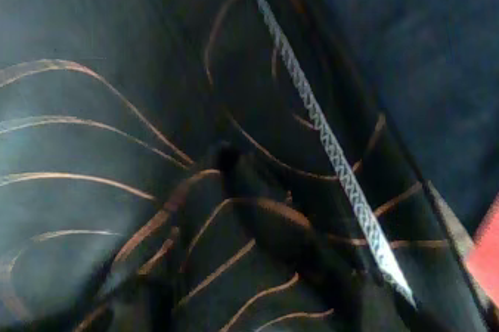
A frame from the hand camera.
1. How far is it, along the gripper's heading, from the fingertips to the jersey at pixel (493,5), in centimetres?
1.4 cm.
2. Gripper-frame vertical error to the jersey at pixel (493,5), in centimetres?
5.7 cm up.
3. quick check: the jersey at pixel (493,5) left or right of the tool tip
Right.
